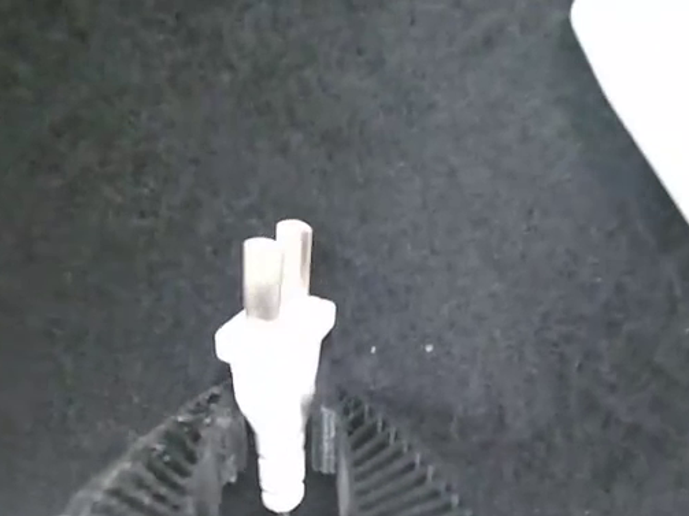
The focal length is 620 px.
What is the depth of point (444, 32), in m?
0.107
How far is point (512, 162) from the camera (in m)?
0.113
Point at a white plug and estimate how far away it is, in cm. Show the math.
Pixel: (276, 349)
Opposite edges: (217, 354), (317, 371)
Size in pixels = sqrt((317 - 217)^2 + (371 - 354)^2) = 101 px
Actual size ≈ 1.9 cm
Distance from the camera = focal length * actual size / size in pixels = 620 * 1.9 / 101 = 11.7 cm
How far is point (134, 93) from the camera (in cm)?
10.7
